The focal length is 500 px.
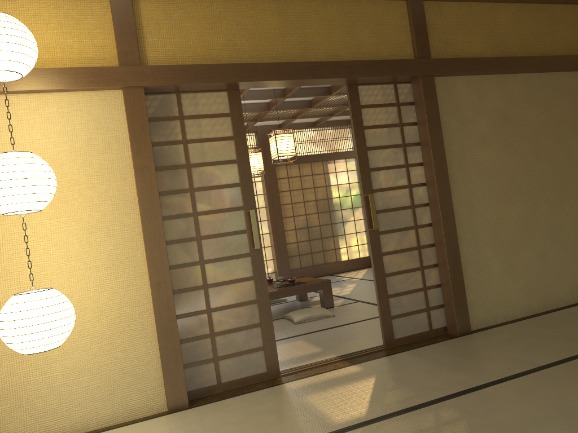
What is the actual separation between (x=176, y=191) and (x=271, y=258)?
233 inches

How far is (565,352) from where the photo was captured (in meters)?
3.43

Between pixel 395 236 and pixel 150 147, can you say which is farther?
pixel 395 236

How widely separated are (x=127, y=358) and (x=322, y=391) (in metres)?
1.33

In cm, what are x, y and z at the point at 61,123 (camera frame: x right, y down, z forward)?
(-150, -61, 330)

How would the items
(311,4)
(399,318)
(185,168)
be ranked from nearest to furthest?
(185,168) → (311,4) → (399,318)

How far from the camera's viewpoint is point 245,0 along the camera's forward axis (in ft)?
12.4

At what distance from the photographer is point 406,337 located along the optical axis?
167 inches

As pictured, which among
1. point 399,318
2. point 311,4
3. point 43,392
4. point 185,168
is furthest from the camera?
point 399,318

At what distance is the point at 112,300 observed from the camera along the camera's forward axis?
11.0 ft

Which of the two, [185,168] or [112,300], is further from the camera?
[185,168]

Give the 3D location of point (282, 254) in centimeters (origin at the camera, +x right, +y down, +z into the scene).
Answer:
(-12, 71, 934)

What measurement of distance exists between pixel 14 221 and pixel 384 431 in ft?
8.36

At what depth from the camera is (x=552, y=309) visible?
15.3ft

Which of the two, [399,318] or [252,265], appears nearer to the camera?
[252,265]

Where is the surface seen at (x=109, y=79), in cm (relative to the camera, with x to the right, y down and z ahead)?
(-120, -92, 335)

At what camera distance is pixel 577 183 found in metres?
4.87

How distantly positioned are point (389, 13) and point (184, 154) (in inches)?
83.5

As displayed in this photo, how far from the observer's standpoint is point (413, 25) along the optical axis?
4250 mm

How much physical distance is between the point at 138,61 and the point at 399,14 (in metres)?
2.24

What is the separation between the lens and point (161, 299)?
341cm

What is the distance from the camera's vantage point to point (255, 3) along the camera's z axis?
12.5 ft

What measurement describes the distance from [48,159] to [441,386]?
2.90 meters
